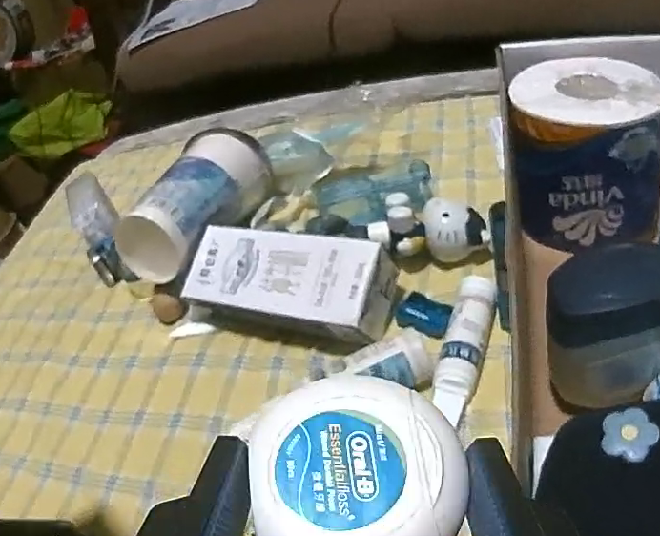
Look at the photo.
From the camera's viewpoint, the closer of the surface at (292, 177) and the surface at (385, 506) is the surface at (385, 506).
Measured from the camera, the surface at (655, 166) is 31 centimeters away.
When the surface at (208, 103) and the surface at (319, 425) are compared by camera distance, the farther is the surface at (208, 103).
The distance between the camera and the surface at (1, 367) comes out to 43 centimeters.
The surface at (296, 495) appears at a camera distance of 11 centimeters.
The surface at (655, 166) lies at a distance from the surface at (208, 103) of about 103 centimeters.
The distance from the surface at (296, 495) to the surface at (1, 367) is 42 centimeters.
